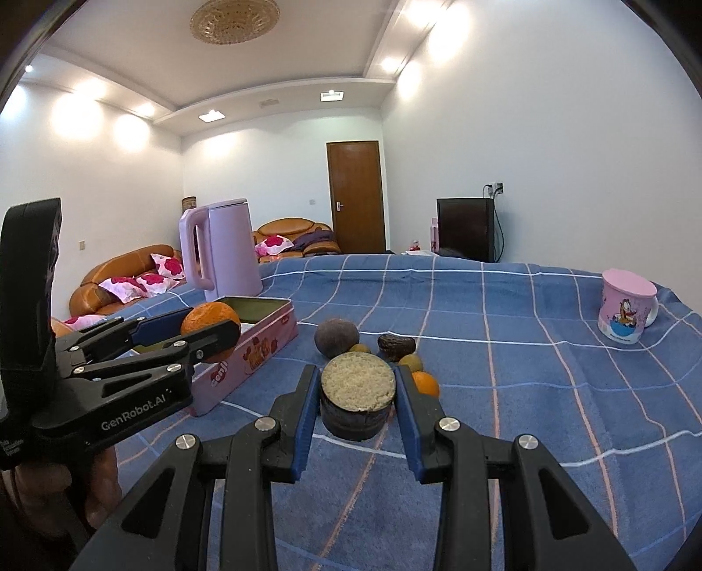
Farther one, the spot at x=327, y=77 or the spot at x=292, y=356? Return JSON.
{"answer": "spot at x=327, y=77"}
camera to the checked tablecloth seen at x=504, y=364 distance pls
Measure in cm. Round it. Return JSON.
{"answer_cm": 25}
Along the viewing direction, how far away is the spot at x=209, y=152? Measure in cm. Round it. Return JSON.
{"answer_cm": 362}
